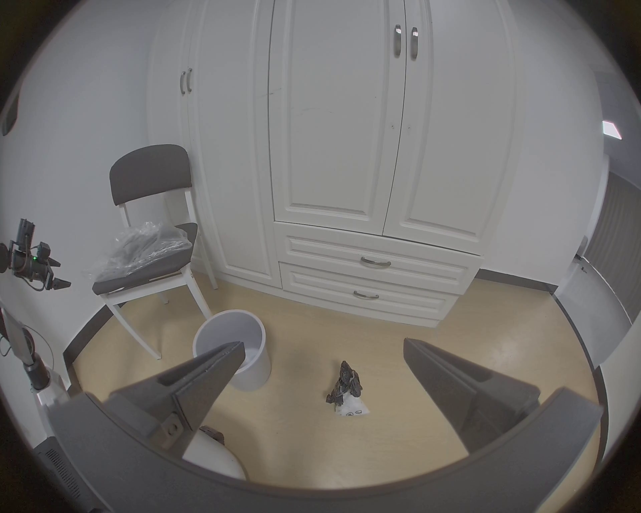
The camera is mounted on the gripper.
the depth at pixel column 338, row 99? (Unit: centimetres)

37.6 centimetres.

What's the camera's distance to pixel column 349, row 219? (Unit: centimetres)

56.7 centimetres.

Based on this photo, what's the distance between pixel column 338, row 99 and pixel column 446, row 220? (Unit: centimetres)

48.8 centimetres.

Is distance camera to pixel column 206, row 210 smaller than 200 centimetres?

Yes.

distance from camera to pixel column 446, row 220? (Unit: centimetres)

47.4 centimetres.

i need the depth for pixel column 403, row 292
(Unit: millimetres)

665 millimetres.

